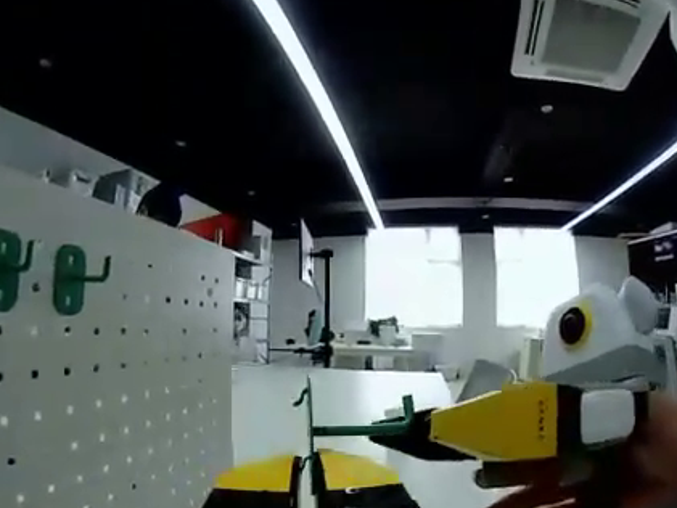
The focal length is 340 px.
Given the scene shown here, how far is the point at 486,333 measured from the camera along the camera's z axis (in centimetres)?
508.7

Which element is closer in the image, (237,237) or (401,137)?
(401,137)

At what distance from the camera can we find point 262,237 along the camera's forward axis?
4.797m

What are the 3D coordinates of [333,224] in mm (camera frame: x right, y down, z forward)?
(-77, -500, 5716)

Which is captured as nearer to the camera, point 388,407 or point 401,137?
point 388,407

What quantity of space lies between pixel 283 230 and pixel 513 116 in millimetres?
3916

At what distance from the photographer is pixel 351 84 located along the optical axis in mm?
2580

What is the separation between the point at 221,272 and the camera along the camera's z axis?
350 millimetres

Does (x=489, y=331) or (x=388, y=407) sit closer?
(x=388, y=407)

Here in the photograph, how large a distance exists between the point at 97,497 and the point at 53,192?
0.697 ft

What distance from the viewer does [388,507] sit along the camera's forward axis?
63 mm

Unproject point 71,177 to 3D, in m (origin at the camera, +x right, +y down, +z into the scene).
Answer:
(-1.933, -0.642, 1.906)

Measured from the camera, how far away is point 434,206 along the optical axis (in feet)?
16.675

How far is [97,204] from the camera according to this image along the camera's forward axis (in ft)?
0.620

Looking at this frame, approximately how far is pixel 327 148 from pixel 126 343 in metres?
3.578

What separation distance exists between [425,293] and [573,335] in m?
5.491

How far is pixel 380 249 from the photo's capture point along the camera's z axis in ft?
18.965
